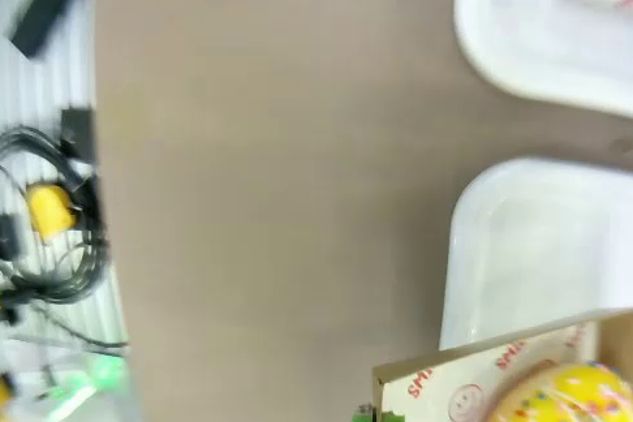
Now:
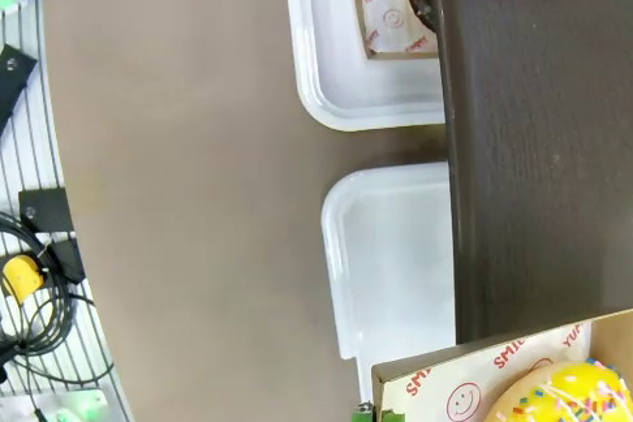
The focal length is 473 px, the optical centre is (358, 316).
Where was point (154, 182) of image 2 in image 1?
[216, 117]
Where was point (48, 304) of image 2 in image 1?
[80, 248]
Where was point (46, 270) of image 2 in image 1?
[79, 209]
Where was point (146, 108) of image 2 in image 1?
[223, 10]
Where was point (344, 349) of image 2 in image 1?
hidden
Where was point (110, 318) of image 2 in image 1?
[131, 291]
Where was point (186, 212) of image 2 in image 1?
[256, 168]
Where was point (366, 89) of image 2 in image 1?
[557, 40]
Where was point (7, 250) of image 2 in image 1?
[42, 177]
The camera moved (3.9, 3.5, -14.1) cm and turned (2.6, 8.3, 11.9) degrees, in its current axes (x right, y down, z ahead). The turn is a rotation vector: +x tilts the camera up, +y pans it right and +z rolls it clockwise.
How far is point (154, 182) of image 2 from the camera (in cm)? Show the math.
In image 1: (216, 117)
Lens distortion: too large to triangulate
Depth: about 40.5 cm
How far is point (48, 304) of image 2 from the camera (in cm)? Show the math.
In image 1: (80, 248)
Lens distortion: too large to triangulate
Depth: about 58.3 cm
